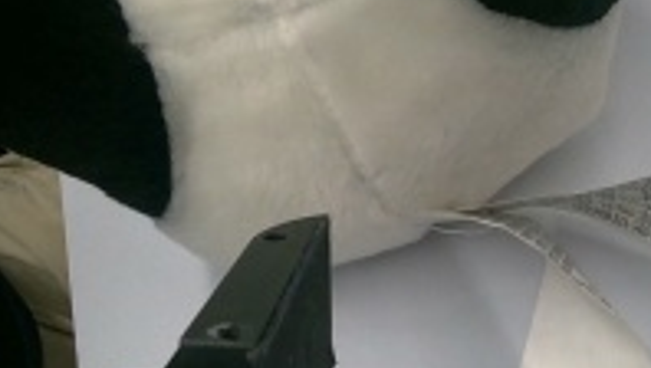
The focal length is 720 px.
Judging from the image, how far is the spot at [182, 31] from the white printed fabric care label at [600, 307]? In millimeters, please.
~109 mm
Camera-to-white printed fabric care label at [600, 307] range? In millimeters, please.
~159 mm
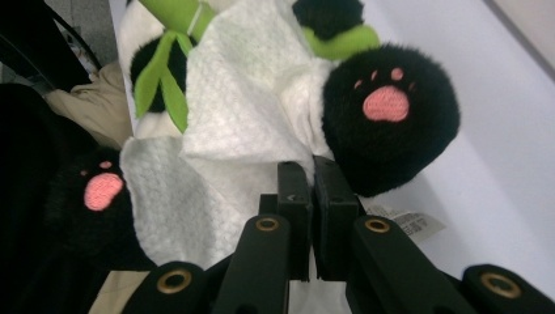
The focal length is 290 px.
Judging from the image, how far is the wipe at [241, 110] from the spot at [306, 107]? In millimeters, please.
~27 mm
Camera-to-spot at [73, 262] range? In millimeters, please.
~277 mm
